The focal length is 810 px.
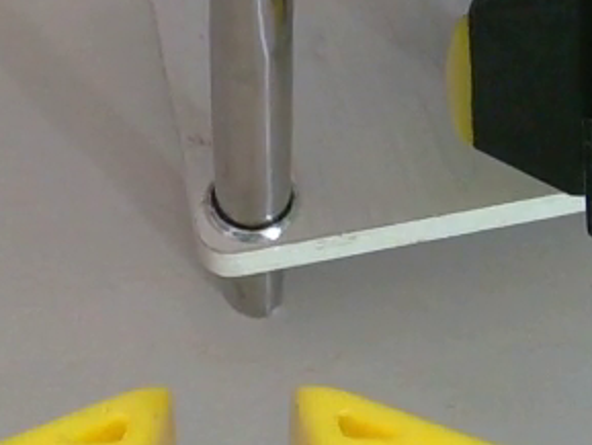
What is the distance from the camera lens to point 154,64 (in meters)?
0.384

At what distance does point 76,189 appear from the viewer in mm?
344

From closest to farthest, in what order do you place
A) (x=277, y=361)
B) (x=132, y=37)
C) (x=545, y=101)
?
(x=545, y=101)
(x=277, y=361)
(x=132, y=37)

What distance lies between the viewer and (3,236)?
0.330 meters

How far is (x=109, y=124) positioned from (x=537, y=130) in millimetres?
221

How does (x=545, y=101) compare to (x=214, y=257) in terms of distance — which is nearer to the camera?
(x=545, y=101)

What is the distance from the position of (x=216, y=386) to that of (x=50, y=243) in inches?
3.65

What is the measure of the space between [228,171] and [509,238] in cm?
14.8

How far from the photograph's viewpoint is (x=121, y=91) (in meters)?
0.374

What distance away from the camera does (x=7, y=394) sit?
29.6cm

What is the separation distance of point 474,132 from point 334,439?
149 millimetres

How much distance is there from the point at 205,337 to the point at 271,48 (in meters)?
0.147

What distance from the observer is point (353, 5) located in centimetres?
31.9

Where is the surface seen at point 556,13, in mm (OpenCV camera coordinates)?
(60, -49, 188)

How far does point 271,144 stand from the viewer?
22.9 cm

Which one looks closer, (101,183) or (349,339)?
(349,339)

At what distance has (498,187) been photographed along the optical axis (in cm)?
27.6

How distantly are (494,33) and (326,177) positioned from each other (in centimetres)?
8.7

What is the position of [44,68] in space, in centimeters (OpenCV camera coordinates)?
(-12.3, -7.5, 38.0)

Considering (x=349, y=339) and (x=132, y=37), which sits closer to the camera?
(x=349, y=339)

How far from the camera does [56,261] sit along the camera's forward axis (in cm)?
32.5

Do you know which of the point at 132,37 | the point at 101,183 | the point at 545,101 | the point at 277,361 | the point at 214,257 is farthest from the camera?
the point at 132,37

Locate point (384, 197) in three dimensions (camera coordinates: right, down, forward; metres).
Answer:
(0.029, -0.009, 0.271)
